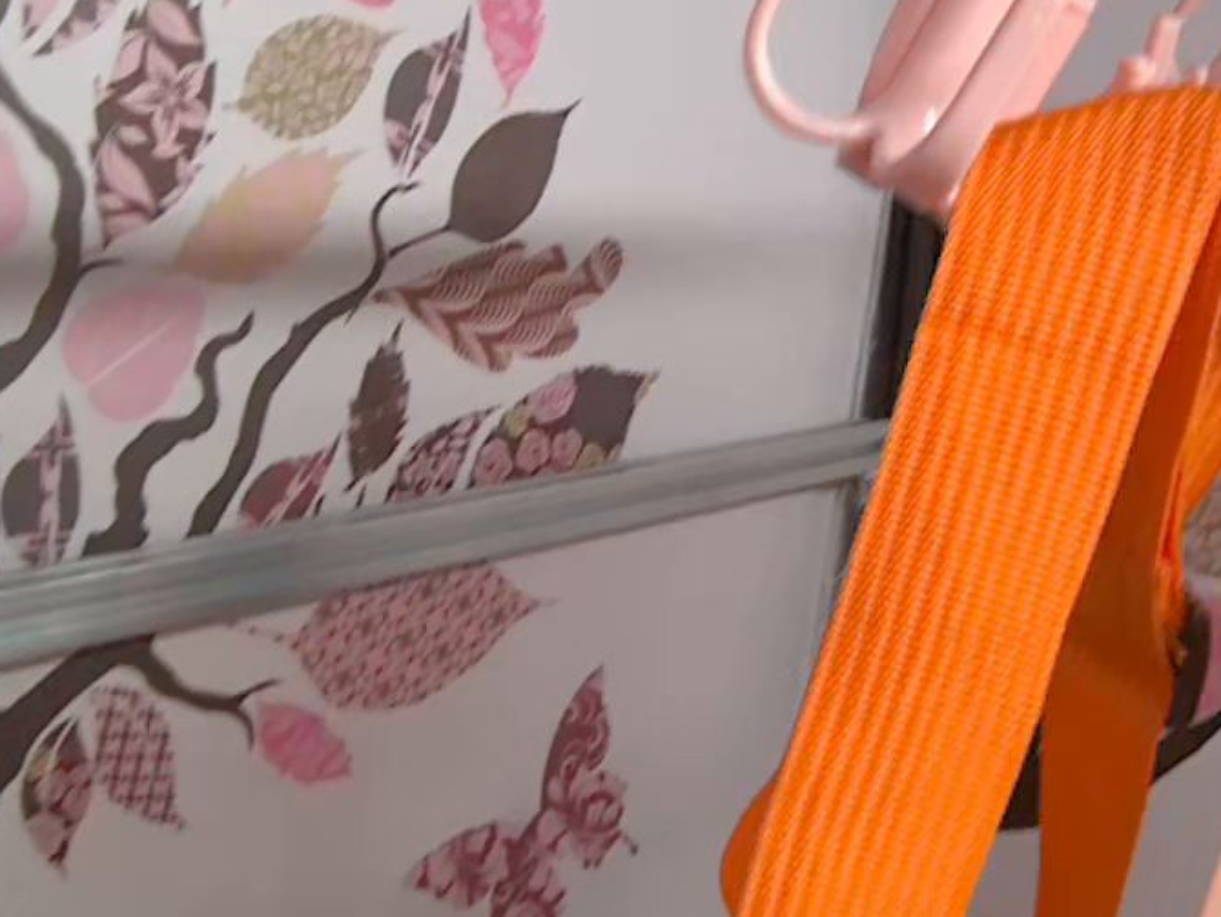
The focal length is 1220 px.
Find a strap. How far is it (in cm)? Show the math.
Pixel: (1105, 203)
Endpoints: (764, 814), (972, 887)
Size in pixels = sqrt((972 - 764)^2 + (887 - 814)^2) = 220 px
Physical size: about 3.5 cm
Distance from the camera = focal length * physical size / size in pixels = 1220 * 3.5 / 220 = 19.4 cm
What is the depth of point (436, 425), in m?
0.661
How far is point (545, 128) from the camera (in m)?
0.653
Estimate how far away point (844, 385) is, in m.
0.865
